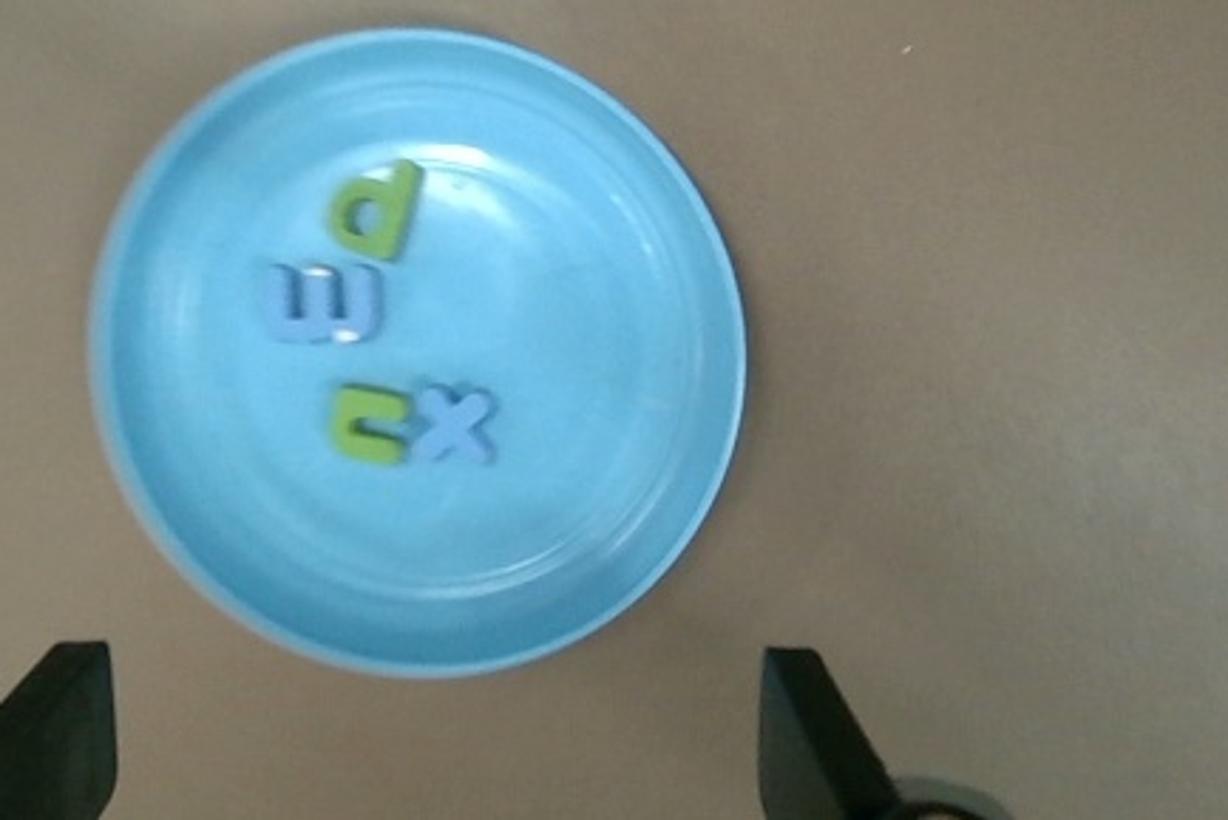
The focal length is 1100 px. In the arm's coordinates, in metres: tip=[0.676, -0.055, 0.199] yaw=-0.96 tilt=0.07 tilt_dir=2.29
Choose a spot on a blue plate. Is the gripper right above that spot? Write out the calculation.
Blue plate: pixel (423, 353)
Spot straight below the gripper: (516, 429)
Offset right in the image ≈ -0.029 m
Offset up in the image ≈ 0.025 m
Image right, in the arm's axes = (cos(yaw), sin(yaw)) = (cos(-0.96), sin(-0.96)) = (0.574, -0.819)
Image up, in the arm's axes = (-sin(yaw), cos(yaw)) = (0.819, 0.574)
Move = offset right · image right + offset up · image up = -0.029 · (0.574, -0.819) + 0.025 · (0.819, 0.574) = (0.004, 0.038) m
Goal = tip + move = (0.676, -0.055) + (0.004, 0.038) = (0.680, -0.017) m
Distance to move = √(0.004² + 0.038²) = 0.038 m
Lined up (within 0.02 m)? 0.038 ≥ 0.02, so no
